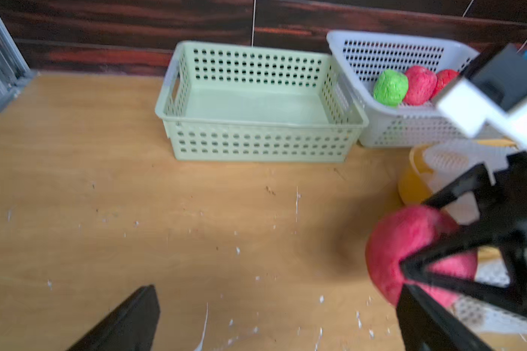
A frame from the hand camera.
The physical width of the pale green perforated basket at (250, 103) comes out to 0.288 metres.
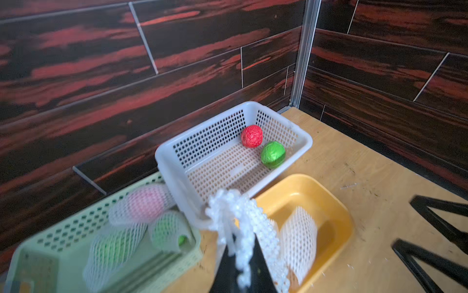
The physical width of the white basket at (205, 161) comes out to 0.338 metres.
